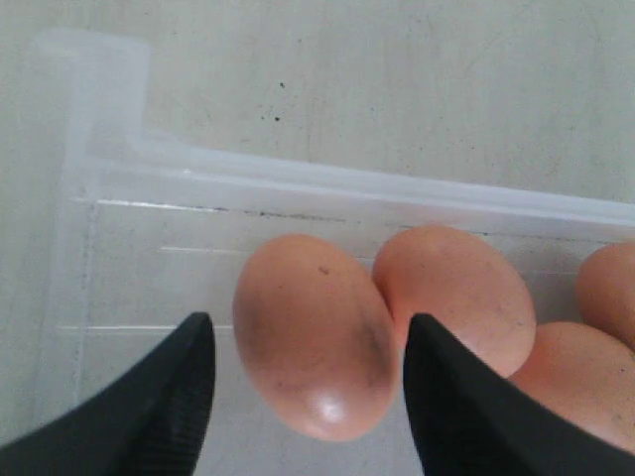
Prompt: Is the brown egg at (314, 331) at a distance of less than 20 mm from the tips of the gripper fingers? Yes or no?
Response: yes

